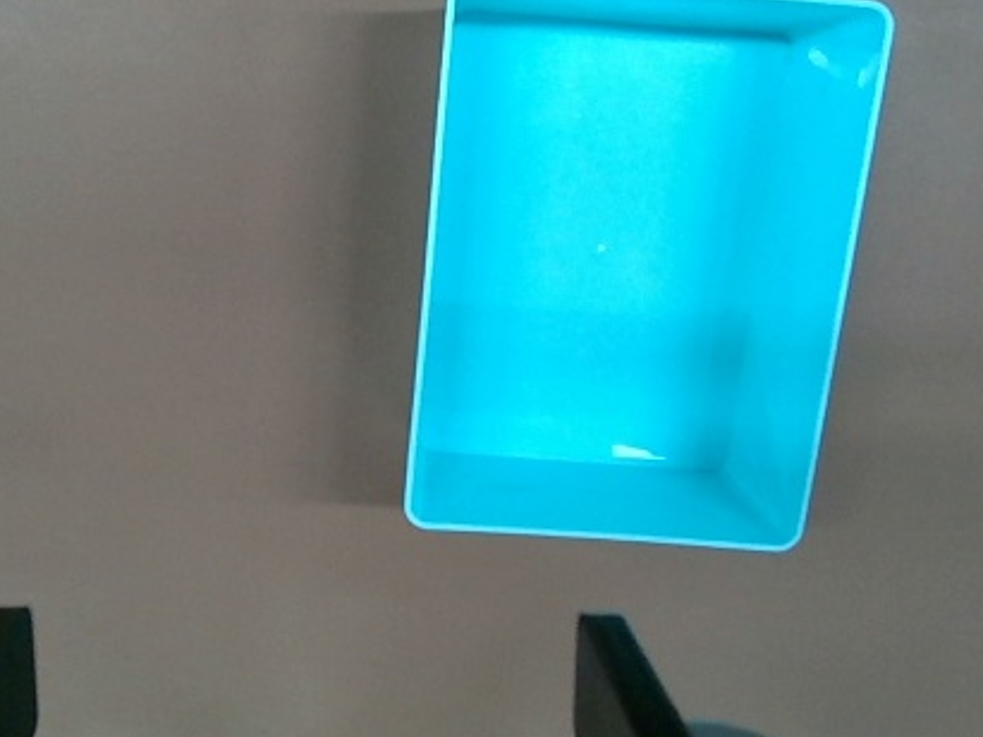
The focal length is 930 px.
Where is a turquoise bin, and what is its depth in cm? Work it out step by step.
Pixel: (651, 159)
Edges: (428, 245), (848, 281)
Size in pixels = √((848 − 428)² + (281 − 245)²) = 422 px
Physical size ≈ 25.3 cm
Distance from the camera = focal length × physical size ÷ size in pixels = 930 × 25.3 ÷ 422 = 55.8 cm
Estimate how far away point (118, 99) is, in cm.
60.2
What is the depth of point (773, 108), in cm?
59.6
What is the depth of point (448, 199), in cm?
61.2
